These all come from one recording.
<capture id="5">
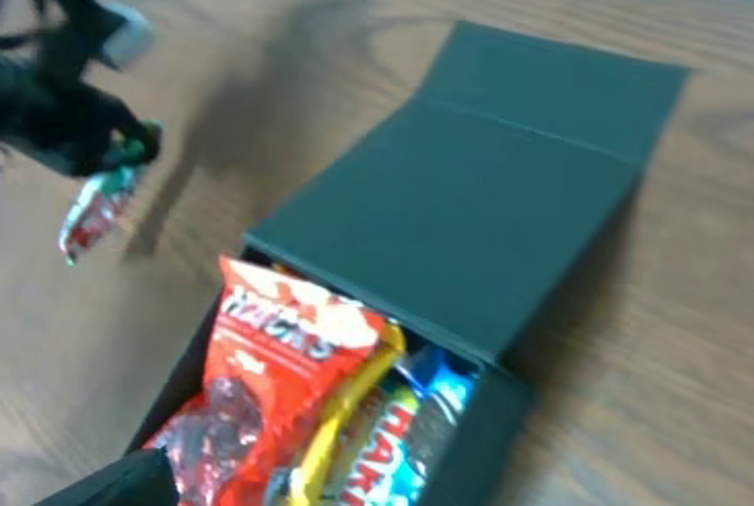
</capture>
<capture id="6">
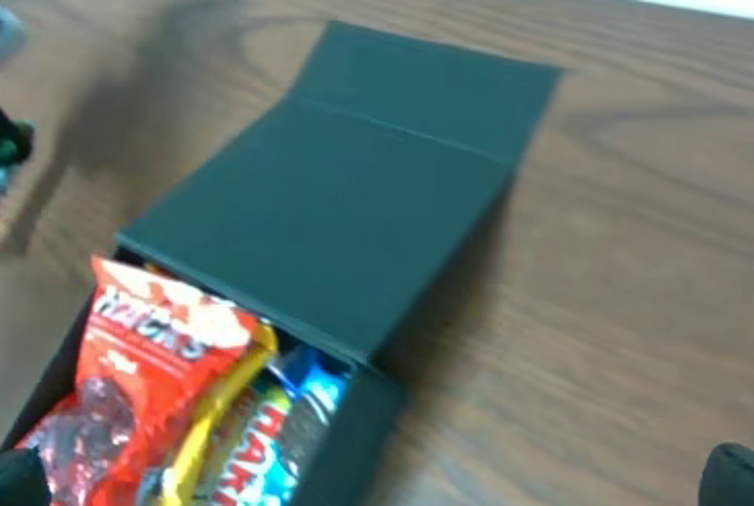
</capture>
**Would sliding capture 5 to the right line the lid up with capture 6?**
no

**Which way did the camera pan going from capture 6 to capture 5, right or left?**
left

